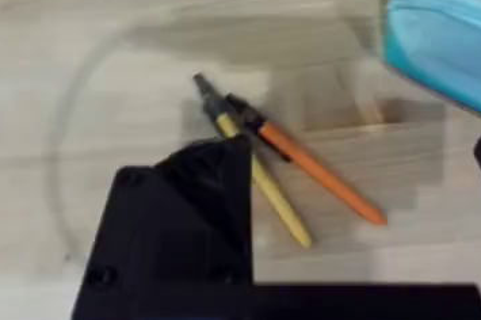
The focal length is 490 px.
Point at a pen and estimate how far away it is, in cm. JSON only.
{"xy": [259, 125], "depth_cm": 34.5}
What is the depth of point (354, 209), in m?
0.354
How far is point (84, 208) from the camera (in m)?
0.352
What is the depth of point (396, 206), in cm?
35.9
